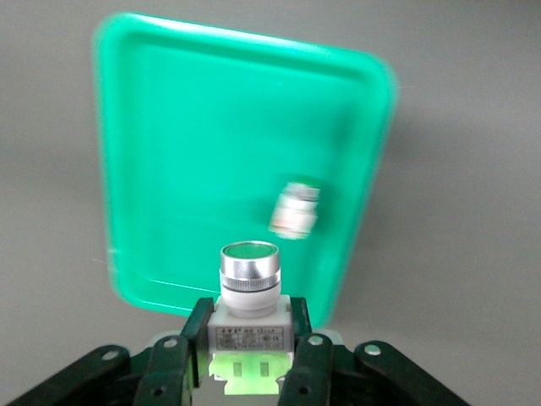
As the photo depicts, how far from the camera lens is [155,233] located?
0.396 m

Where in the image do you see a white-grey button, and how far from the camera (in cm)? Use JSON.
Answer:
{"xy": [249, 287], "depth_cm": 14.1}

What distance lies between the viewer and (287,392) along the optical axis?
3.34 inches

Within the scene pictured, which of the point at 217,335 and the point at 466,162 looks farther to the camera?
the point at 466,162

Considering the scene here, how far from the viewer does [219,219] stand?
384 mm

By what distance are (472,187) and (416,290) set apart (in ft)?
0.475

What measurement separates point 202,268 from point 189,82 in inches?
8.79

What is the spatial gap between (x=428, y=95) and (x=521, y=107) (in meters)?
0.089

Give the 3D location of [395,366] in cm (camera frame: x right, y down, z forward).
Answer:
(3.8, 4.9, 10.0)

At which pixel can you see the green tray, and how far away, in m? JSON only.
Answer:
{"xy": [169, 126], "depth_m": 0.339}

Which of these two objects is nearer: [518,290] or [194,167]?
[194,167]

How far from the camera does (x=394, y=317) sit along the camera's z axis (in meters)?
0.432

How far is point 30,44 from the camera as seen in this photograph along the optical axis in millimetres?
314

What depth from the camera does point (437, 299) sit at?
0.414 m

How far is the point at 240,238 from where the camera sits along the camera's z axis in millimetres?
393

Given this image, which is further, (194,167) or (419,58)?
(194,167)

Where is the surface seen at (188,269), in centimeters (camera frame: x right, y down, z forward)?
(-10.8, 8.0, 41.9)

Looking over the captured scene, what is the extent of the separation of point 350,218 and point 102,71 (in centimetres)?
28.1

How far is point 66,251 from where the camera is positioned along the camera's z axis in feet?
1.389
